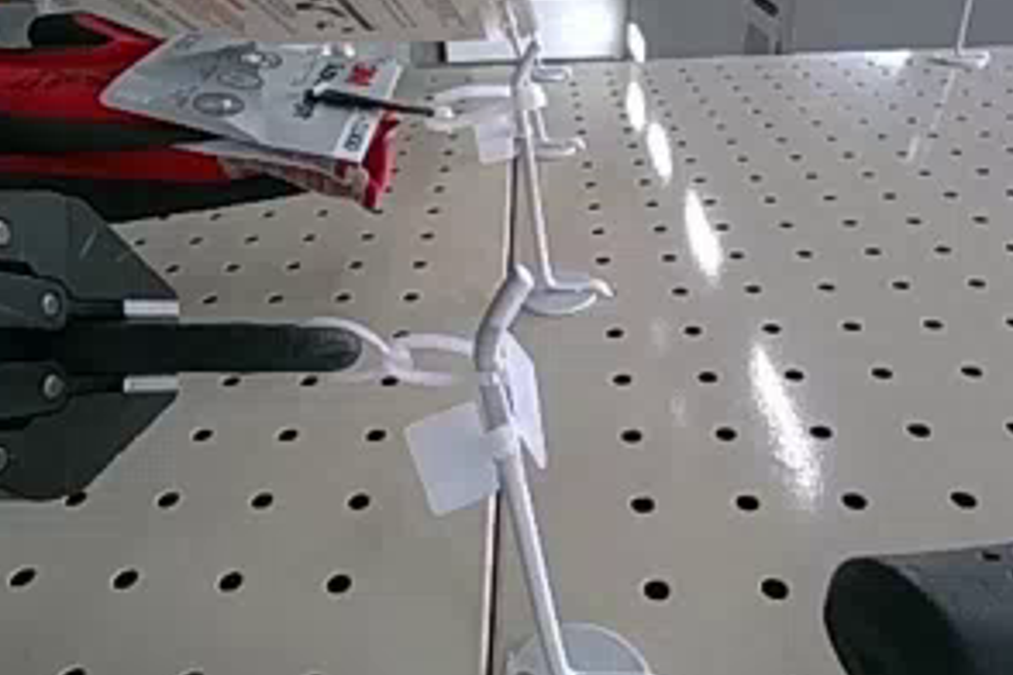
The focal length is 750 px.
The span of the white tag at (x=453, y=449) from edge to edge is 1.4 cm.
